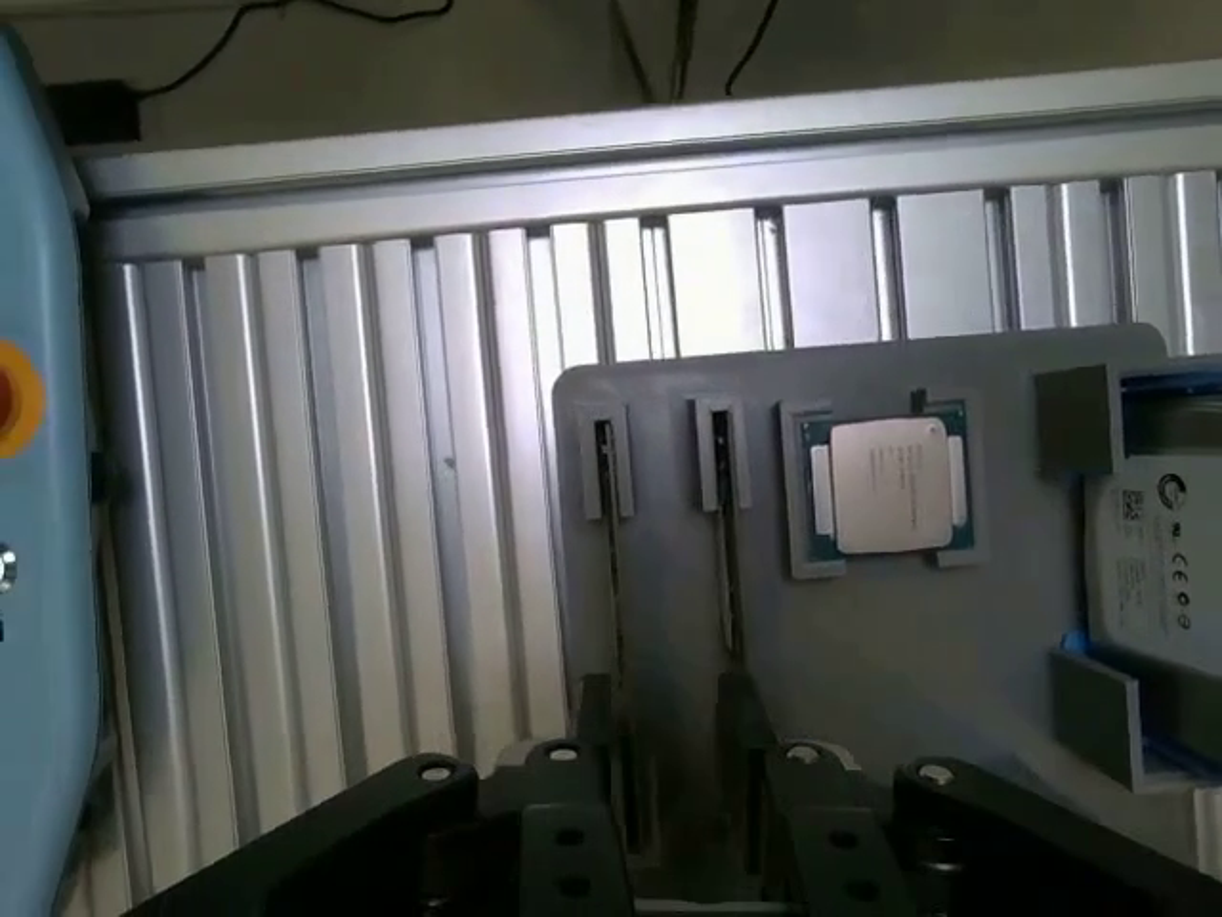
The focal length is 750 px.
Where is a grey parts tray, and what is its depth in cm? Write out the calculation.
Position in the image: (902, 658)
Edge pixels: (566, 628), (1077, 597)
Apparent size = √((1077 - 566)² + (628 - 597)²) = 512 px
Actual size ≈ 17.3 cm
Distance = focal length · actual size / apparent size = 750 · 17.3 / 512 = 25.3 cm
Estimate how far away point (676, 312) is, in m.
0.261
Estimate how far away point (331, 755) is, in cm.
26.7
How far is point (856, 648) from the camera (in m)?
0.253
